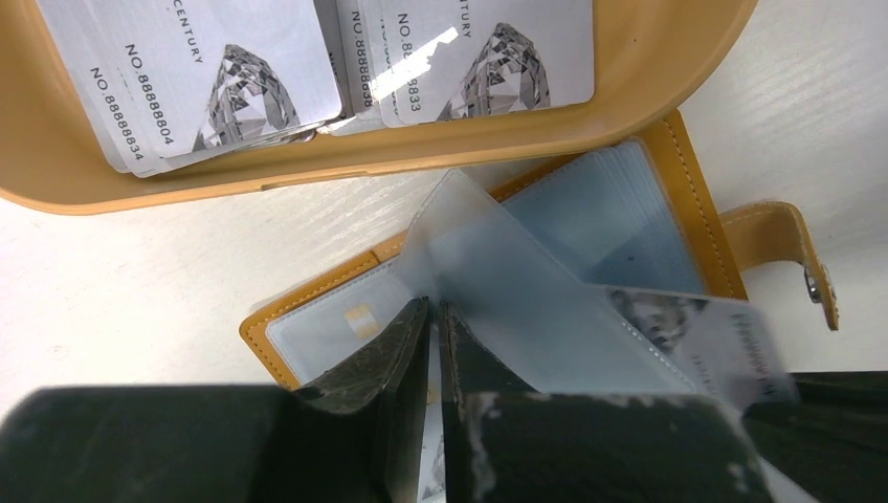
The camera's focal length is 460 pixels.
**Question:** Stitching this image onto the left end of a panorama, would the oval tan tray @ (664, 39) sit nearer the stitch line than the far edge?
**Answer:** yes

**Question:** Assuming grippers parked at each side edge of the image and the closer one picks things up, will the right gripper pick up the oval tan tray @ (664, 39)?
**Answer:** yes

